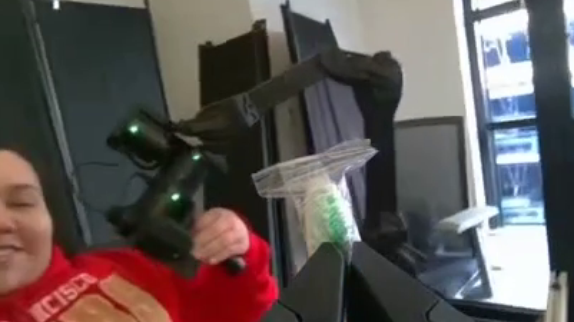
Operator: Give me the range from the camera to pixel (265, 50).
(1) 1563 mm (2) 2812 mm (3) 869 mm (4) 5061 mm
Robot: (2)
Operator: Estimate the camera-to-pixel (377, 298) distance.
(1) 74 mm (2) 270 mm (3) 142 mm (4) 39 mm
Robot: (1)
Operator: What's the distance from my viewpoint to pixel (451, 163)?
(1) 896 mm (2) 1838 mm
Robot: (2)
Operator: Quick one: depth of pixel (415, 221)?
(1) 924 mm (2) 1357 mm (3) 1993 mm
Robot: (3)
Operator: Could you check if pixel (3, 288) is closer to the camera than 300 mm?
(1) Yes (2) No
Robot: (2)
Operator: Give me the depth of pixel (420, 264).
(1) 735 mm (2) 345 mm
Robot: (1)
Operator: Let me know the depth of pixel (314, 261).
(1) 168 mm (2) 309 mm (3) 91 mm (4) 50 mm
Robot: (3)
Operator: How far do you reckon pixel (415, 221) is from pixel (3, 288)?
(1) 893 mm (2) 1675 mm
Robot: (2)
